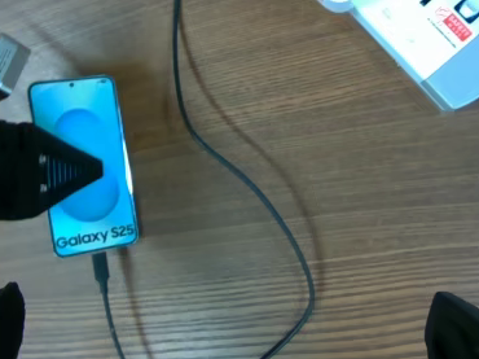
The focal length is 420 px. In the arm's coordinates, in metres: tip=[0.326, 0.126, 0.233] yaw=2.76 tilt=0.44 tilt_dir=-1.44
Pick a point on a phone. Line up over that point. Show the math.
Phone: pixel (75, 108)
Where the gripper would land: (295, 186)
Gap right in the image ≈ -0.176 m
Gap up in the image ≈ 0.061 m
Image right, in the arm's axes = (cos(yaw), sin(yaw)) = (cos(2.76), sin(2.76)) = (-0.928, 0.372)
Image up, in the arm's axes = (-sin(yaw), cos(yaw)) = (-0.372, -0.928)
Move = gap right × image right + gap up × image up = -0.176 × (-0.928, 0.372) + 0.061 × (-0.372, -0.928) = (0.141, -0.122) m
Target = tip + move = (0.326, 0.126) + (0.141, -0.122) = (0.467, 0.004) m
Distance to move = √(0.141² + (-0.122)²) = 0.186 m
Lined up before the move (within 0.02 m)? 0.186 ≥ 0.02, so no
